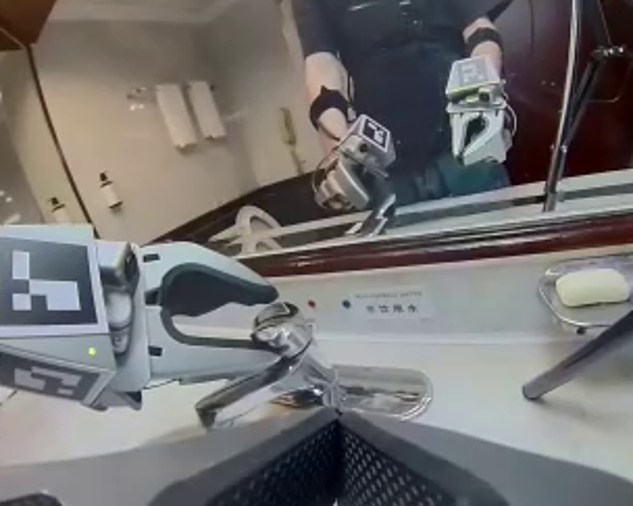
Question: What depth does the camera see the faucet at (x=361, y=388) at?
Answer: 0.317 m.

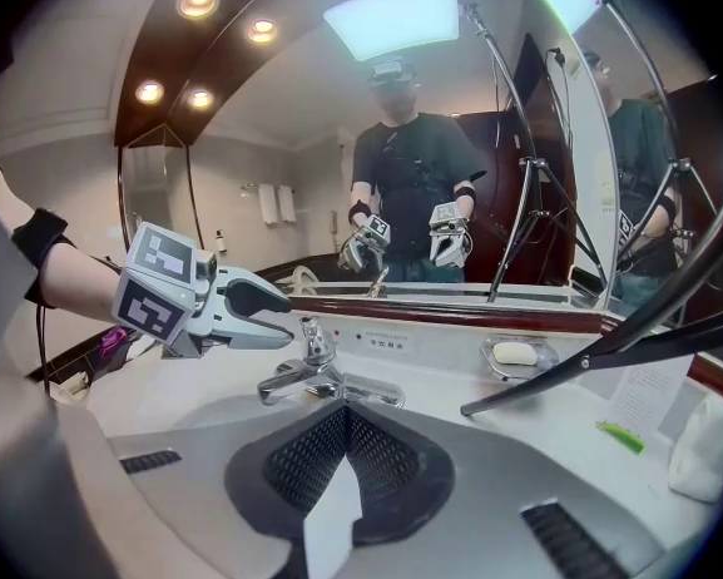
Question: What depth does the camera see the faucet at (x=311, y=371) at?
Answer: 0.263 m.

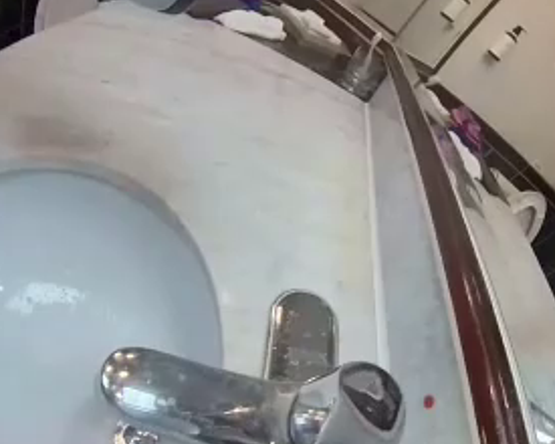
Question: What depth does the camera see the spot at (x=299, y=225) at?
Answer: 0.361 m.

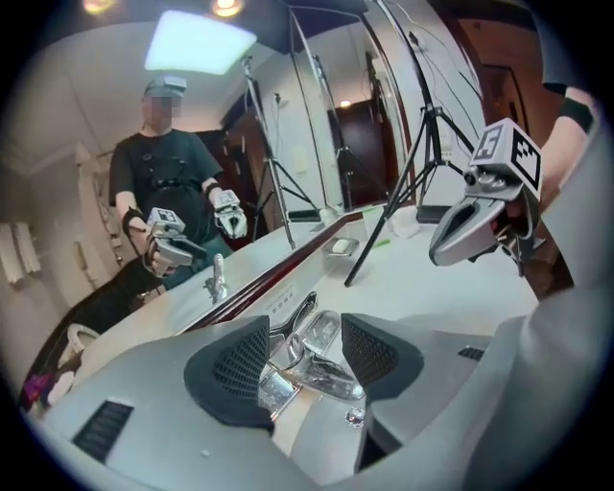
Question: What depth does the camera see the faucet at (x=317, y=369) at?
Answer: 0.148 m.

